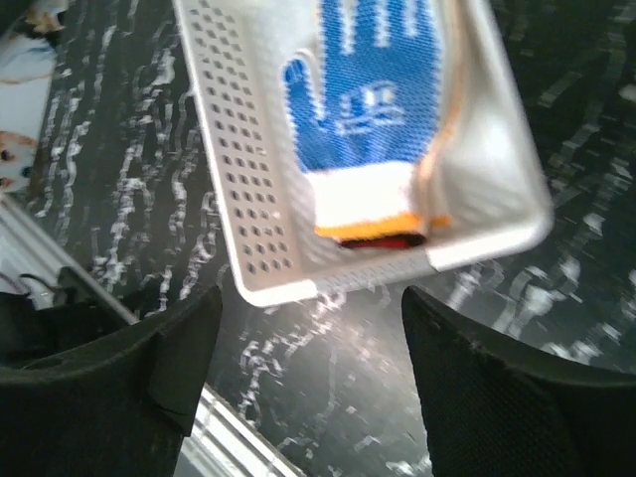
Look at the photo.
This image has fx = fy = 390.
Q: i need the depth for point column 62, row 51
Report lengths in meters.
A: ~0.547 meters
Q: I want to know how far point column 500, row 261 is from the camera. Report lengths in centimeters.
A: ~28.1 centimeters
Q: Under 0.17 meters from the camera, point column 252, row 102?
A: no
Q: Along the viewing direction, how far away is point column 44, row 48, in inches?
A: ~23.4 inches
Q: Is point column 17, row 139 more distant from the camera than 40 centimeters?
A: yes
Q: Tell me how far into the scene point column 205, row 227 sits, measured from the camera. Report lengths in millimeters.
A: ~423 millimeters
